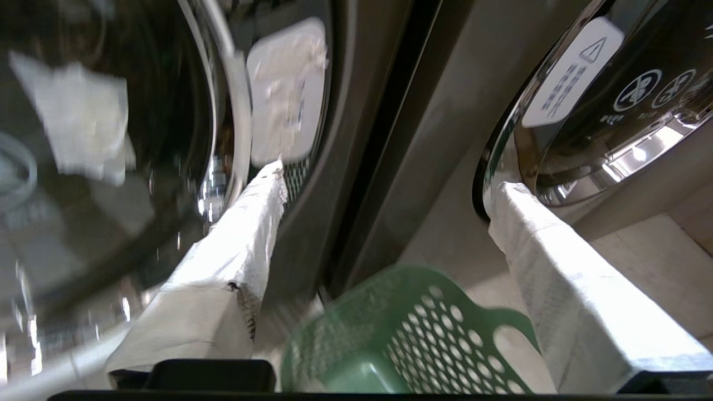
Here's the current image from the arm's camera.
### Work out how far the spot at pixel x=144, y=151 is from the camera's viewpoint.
22.5 centimetres

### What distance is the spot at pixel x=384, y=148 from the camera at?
35.7 centimetres

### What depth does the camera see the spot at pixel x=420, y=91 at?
30.7 centimetres

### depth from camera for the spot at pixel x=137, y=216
26.1 centimetres

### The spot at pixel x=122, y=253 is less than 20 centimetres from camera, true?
nope

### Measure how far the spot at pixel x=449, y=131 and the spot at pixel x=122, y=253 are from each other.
30.1 centimetres

